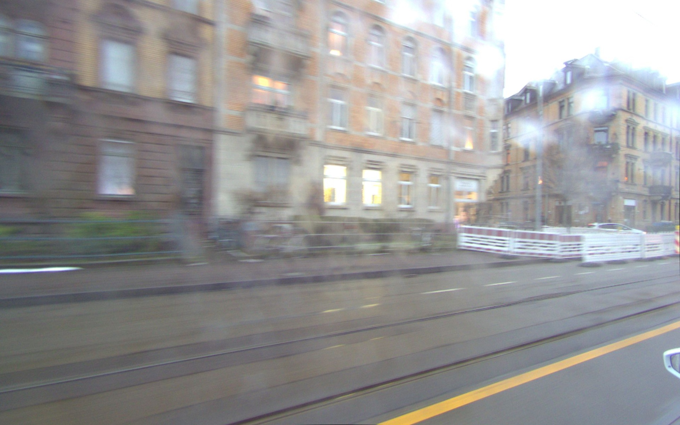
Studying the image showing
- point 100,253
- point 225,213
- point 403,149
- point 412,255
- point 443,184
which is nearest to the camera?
point 100,253

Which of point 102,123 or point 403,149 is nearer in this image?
point 102,123

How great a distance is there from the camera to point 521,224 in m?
13.7

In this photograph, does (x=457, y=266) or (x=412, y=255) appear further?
(x=457, y=266)

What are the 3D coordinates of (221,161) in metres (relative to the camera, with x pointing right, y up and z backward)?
(-5.50, 2.33, -15.87)

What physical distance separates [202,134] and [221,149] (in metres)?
1.01

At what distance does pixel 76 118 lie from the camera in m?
13.3

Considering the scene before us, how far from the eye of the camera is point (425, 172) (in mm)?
22285

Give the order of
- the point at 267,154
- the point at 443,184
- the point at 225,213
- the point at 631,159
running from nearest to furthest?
the point at 225,213, the point at 267,154, the point at 443,184, the point at 631,159

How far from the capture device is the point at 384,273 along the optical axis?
9.89m

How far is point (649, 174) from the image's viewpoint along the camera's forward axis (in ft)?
128

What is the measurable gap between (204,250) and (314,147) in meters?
8.47

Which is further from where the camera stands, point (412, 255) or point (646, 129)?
point (646, 129)

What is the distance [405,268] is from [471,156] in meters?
16.6

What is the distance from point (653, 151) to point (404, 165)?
116ft

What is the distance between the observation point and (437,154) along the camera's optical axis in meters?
22.8

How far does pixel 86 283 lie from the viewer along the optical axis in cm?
695

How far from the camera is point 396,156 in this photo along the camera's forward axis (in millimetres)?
21104

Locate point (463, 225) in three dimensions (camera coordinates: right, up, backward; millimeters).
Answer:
(5176, -431, -14878)

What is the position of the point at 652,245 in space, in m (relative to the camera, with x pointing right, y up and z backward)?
(13.53, -1.29, -15.23)

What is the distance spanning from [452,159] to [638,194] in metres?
29.3

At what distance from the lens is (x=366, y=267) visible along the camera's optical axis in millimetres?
10023

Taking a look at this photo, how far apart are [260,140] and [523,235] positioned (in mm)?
12205
